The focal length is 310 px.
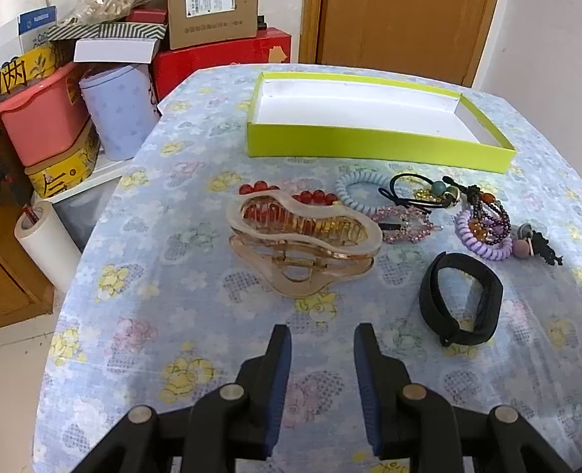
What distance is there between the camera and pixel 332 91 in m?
0.37

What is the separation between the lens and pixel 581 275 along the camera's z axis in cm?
18.7

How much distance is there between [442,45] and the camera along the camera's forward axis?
1030 millimetres

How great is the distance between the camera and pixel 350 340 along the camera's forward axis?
6.29 inches

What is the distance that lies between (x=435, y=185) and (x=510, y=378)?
0.539 ft

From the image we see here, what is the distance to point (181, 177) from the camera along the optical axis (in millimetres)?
255

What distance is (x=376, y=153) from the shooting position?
27.1cm

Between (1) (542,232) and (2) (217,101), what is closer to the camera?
(1) (542,232)

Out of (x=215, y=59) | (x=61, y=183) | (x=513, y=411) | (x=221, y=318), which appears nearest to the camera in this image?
(x=513, y=411)

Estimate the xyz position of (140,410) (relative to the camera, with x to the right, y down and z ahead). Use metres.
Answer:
(-0.042, 0.046, 0.067)

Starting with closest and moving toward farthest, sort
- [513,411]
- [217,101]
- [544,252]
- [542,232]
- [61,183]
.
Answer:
[513,411]
[544,252]
[542,232]
[217,101]
[61,183]

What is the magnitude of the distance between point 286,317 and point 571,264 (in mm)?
262

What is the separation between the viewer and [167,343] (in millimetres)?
156

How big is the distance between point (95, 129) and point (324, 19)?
0.81m

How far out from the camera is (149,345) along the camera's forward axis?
154 millimetres

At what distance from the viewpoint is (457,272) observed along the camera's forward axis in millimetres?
190

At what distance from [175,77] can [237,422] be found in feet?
2.86

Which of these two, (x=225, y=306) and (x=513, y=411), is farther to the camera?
(x=225, y=306)

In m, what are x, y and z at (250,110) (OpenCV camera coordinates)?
(-0.040, -0.119, 0.274)

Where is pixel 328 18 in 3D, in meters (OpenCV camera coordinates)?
(0.104, -0.741, 0.850)

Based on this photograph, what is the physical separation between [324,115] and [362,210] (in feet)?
0.55

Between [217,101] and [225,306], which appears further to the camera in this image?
[217,101]

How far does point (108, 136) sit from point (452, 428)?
0.89 meters
